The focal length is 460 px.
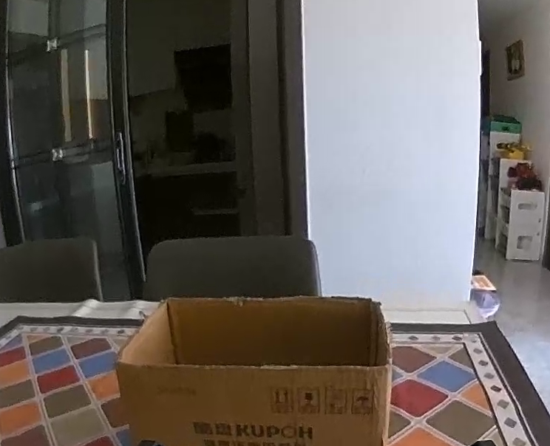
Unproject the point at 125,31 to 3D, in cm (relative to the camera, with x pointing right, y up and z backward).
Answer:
(-61.2, 80.8, -168.8)

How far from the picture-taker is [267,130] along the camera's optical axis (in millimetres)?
1723

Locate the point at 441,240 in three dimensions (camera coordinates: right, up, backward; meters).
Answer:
(0.583, -0.048, -1.532)

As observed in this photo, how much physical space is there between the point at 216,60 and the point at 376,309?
86.96 inches

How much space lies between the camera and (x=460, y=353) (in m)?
0.615

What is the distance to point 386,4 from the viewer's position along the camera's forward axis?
54.95 inches

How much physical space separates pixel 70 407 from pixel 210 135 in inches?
98.46

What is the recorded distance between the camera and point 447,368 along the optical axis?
57.6 centimetres

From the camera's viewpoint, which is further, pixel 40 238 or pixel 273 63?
pixel 40 238

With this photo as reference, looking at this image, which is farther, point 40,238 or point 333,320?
point 40,238

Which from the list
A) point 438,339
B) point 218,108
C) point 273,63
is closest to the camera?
point 438,339

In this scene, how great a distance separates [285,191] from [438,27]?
809mm

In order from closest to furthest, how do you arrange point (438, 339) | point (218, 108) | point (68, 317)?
point (438, 339) → point (68, 317) → point (218, 108)

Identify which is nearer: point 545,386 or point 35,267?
point 35,267

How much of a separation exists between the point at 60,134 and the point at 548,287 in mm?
3130

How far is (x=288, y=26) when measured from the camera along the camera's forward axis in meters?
1.460

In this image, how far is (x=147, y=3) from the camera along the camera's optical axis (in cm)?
196.1

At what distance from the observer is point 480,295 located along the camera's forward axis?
198.0cm

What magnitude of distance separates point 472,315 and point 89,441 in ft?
2.149

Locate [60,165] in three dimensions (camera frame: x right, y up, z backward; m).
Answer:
(-0.949, 0.292, -1.874)

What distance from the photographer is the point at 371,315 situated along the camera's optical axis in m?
0.456

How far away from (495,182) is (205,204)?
2473 millimetres

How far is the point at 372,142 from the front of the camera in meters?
1.502
